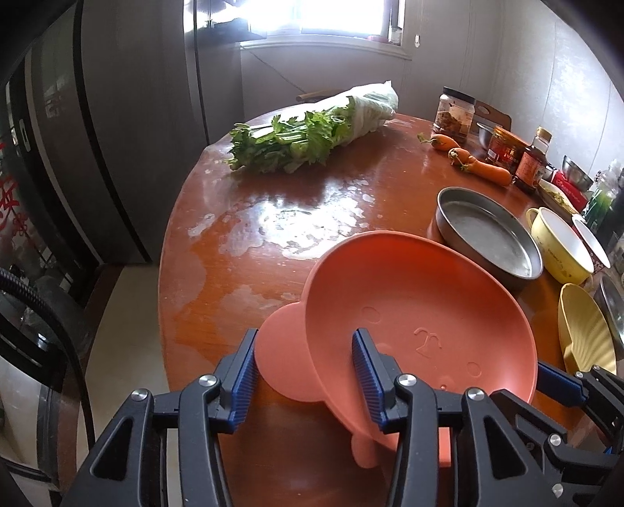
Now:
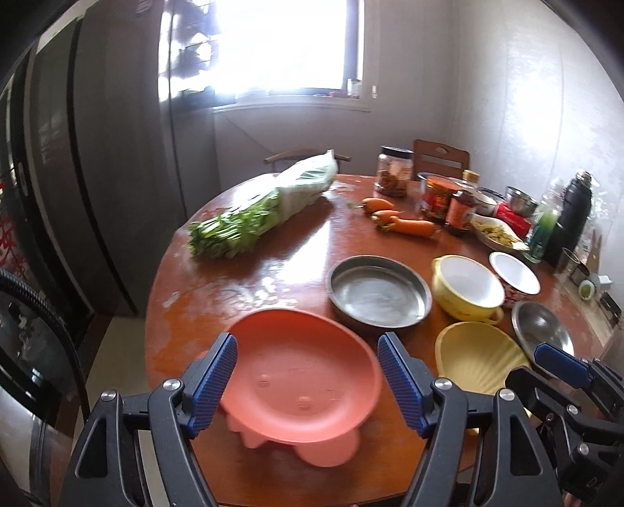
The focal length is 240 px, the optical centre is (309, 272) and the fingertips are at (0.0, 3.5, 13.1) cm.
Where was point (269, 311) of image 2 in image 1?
[382, 236]
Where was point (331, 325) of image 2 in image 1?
[468, 263]
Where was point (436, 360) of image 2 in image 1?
[559, 325]
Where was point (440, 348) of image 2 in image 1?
[563, 311]
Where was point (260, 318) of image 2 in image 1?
[370, 244]
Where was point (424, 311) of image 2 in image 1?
[538, 263]
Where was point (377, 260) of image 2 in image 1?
[476, 197]
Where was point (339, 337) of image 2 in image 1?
[480, 284]
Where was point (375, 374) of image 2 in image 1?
[531, 338]
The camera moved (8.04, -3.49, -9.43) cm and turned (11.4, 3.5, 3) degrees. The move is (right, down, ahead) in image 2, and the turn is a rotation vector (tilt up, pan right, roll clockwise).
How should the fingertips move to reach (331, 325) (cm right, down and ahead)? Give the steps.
Same point in image 1: (468, 263)
Lens distortion: too large to triangulate
Estimated depth ≈ 23.9 cm
Right of the camera = (x − centre x) × depth / focal length = (331 − 309) × 23.9 / 240 = 2.2 cm
Down from the camera = (y − centre y) × depth / focal length = (325 − 272) × 23.9 / 240 = 5.3 cm
From the fingertips = (right, down, depth) − fingertips = (2.2, 5.3, 23.9) − (0.0, 3.5, 13.1) = (2.2, 1.8, 10.8) cm
Would closing now pinch that exact spot? no
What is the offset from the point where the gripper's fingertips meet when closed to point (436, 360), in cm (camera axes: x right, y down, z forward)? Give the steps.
Same point in image 1: (559, 325)
Lens distortion: too large to triangulate
Estimated depth ≈ 20.5 cm
Right of the camera ≈ 12.8 cm
Down from the camera ≈ 8.8 cm
From the fingertips = (right, down, depth) − fingertips = (12.8, 8.8, 20.5) − (0.0, 3.5, 13.1) = (12.8, 5.3, 7.4) cm
Would closing now pinch that exact spot? no
